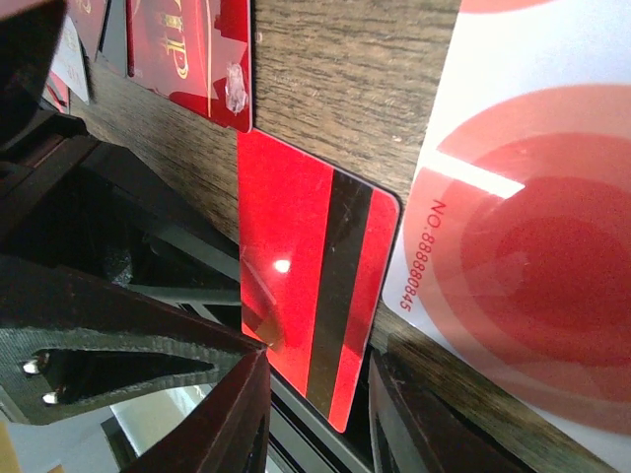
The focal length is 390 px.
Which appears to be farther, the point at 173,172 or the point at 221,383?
the point at 173,172

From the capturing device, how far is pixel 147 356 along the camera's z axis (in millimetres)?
128

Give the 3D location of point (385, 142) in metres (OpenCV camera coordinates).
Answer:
(0.013, -0.018, 0.072)

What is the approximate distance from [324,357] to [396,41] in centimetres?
8.4

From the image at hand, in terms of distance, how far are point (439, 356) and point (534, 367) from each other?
20 mm

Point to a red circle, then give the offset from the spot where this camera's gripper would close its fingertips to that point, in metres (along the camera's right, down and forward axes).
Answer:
[533,227], offset (0.032, -0.036, -0.038)

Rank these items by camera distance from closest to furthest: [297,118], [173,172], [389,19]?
[389,19], [297,118], [173,172]

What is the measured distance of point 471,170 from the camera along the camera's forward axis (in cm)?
6.1

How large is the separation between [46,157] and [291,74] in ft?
0.306

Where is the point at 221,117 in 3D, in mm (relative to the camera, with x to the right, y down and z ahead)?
(-25, -33, 106)

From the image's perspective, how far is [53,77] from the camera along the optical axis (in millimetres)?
214

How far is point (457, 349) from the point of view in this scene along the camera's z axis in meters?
0.076

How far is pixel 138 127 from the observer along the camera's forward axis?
0.154 m

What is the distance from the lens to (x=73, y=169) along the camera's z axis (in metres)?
0.119

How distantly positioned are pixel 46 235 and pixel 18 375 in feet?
0.133

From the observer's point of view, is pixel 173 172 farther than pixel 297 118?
Yes

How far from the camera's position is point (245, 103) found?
9.5 centimetres

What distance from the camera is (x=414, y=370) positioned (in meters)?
0.088
